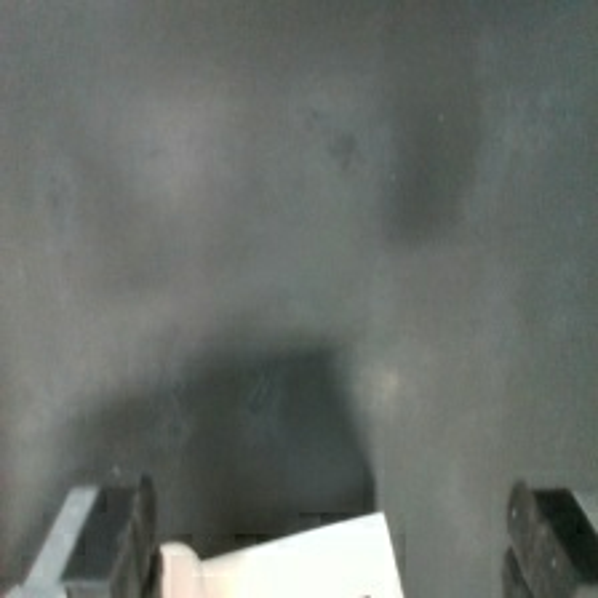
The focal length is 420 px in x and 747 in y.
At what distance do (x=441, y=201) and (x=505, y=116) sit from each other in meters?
0.019

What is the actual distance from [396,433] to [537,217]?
50 mm

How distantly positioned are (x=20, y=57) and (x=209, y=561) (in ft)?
0.286

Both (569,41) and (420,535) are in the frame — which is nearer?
(569,41)

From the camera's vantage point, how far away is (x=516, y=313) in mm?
117

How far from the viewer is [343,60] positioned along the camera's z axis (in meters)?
0.097

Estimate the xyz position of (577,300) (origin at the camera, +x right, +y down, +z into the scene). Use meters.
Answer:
(0.076, 0.001, 0.118)

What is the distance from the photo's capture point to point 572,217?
11.2cm

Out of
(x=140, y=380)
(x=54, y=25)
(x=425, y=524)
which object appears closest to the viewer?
(x=54, y=25)

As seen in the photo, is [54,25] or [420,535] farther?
[420,535]

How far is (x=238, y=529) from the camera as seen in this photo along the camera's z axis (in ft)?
0.406

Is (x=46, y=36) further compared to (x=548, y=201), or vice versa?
(x=548, y=201)

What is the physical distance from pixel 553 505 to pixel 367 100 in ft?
0.199

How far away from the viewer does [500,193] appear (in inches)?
4.26

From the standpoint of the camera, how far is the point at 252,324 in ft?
0.359

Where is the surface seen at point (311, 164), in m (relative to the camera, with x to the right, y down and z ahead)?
(0.002, -0.018, 0.101)

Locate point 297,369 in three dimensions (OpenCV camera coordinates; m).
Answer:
(-0.002, 0.011, 0.114)

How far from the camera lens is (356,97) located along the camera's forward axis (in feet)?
0.325

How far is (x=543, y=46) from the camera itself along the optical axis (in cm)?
10.1

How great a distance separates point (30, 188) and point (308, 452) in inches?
3.08

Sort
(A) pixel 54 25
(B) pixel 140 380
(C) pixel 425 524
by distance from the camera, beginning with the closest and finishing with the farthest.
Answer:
(A) pixel 54 25, (B) pixel 140 380, (C) pixel 425 524

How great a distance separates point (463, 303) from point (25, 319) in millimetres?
112

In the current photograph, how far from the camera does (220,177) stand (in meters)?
0.100
